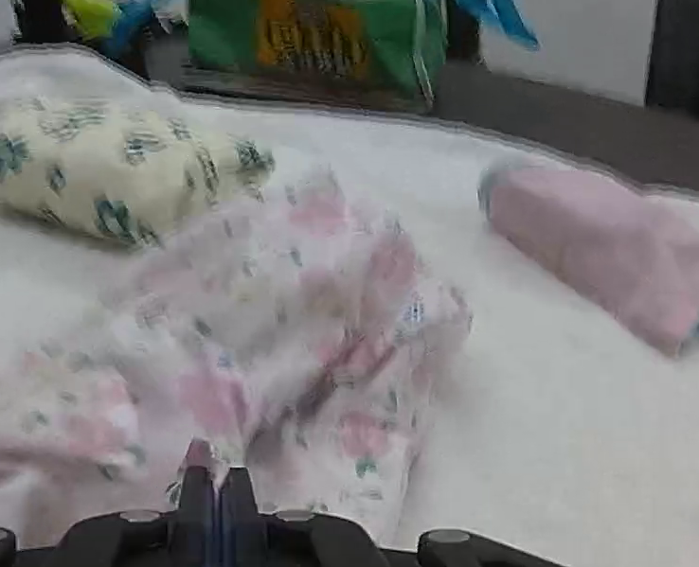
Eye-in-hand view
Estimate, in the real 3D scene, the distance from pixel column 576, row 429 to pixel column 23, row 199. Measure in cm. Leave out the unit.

31.7

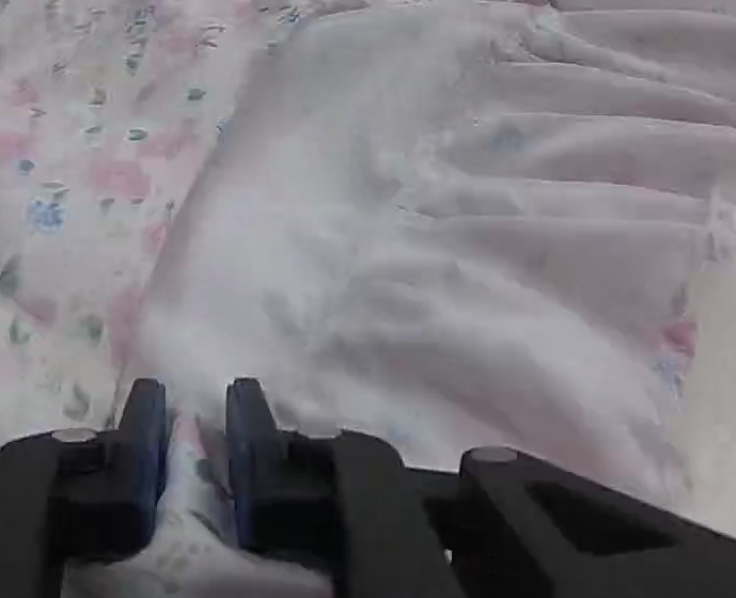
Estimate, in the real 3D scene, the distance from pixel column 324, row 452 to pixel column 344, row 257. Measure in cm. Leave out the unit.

11.3

